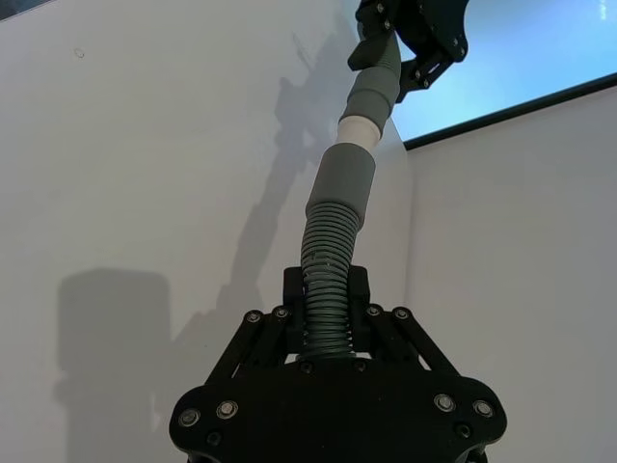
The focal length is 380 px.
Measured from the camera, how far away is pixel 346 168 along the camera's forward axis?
189mm

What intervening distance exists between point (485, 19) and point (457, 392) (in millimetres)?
1007

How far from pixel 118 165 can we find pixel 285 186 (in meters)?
0.182

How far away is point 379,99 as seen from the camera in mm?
226

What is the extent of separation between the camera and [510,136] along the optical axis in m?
0.748

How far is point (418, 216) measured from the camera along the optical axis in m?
0.746

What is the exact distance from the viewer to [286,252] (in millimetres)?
353

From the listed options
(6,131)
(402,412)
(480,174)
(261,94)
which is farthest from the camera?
(480,174)

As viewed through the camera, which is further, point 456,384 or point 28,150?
point 28,150

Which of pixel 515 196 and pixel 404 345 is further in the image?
pixel 515 196

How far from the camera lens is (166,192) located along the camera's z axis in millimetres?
244

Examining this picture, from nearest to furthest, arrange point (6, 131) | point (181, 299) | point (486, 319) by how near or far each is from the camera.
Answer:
point (6, 131) < point (181, 299) < point (486, 319)

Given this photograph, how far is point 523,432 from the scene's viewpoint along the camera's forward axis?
1.468ft

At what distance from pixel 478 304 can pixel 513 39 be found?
646 mm

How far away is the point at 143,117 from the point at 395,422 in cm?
22.4

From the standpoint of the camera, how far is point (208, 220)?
0.273m

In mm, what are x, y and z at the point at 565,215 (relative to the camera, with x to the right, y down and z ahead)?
(403, -25, 592)

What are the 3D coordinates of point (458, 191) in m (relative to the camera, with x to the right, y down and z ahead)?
(0.287, -0.077, 0.733)

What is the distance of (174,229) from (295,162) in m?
0.187

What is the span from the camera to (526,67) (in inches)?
33.21

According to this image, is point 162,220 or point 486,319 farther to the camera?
point 486,319

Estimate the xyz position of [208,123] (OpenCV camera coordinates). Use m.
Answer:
(-0.079, -0.083, 0.294)

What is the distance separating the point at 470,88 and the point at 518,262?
0.520 m
